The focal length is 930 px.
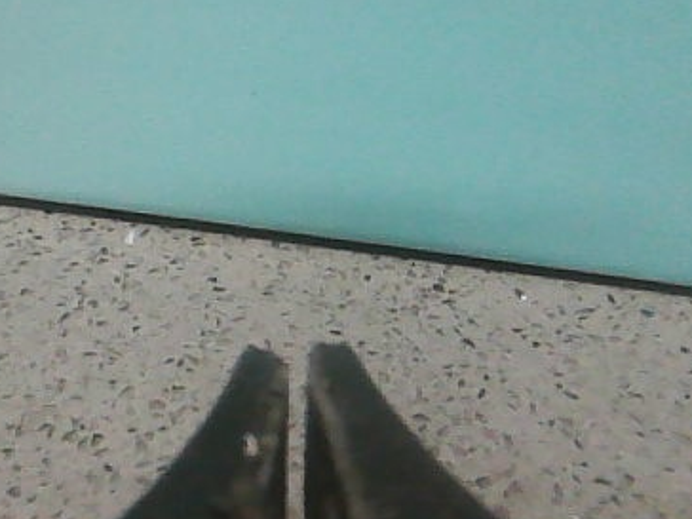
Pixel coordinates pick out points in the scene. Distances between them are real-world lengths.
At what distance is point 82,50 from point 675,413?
13.7cm

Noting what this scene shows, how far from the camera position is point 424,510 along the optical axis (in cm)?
7.7

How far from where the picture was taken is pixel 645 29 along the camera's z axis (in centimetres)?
17.1

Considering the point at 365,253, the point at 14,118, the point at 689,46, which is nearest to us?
the point at 689,46

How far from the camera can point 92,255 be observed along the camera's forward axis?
205 mm

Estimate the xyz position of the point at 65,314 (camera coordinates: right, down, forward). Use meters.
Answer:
(-0.058, 0.011, 0.191)

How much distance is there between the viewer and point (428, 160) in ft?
0.640

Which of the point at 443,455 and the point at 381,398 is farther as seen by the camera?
the point at 443,455

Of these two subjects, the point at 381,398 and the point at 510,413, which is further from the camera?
the point at 510,413

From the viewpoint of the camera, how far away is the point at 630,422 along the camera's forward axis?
0.190m

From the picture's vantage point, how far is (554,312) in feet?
0.692

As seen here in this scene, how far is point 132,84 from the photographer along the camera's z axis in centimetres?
18.5

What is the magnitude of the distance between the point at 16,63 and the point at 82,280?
48 millimetres

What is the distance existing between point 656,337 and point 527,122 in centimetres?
5.8

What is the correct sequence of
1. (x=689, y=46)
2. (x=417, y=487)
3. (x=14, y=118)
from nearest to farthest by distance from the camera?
(x=417, y=487)
(x=689, y=46)
(x=14, y=118)

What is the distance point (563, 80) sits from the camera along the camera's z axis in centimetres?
17.9

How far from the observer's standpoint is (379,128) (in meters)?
0.190

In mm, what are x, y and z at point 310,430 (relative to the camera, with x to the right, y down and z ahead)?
(-4, 18, 103)

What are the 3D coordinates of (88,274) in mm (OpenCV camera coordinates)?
(-56, 3, 201)

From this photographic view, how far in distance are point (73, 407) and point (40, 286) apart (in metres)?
0.034

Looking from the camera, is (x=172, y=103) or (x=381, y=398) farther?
(x=172, y=103)

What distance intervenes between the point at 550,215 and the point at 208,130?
75mm

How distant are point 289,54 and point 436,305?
6.6cm
